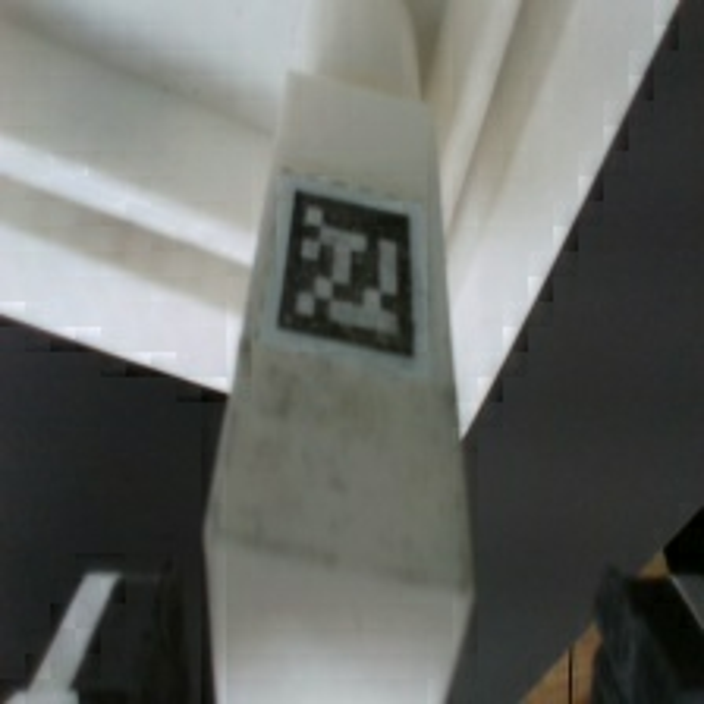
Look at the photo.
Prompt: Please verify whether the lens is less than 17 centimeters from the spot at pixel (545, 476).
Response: Nope.

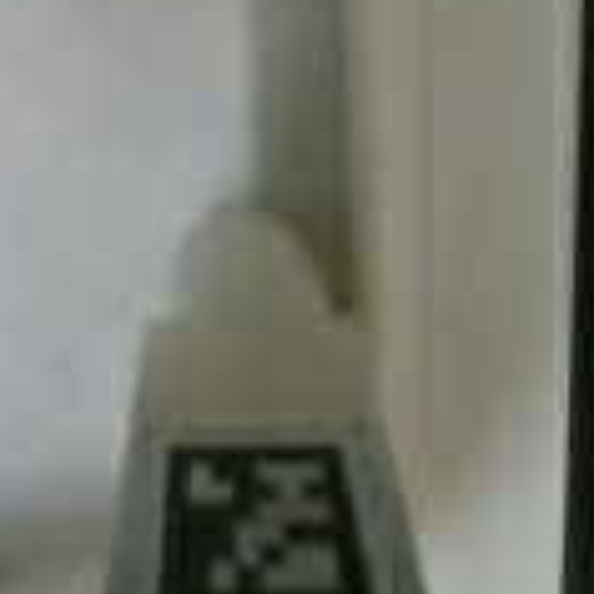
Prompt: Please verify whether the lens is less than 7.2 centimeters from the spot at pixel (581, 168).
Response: Nope.

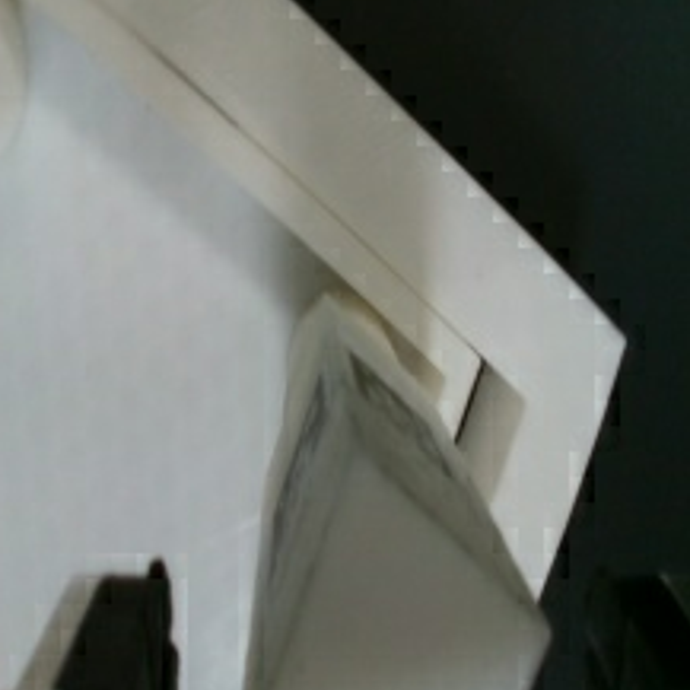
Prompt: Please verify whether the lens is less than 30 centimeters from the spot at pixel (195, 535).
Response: Yep.

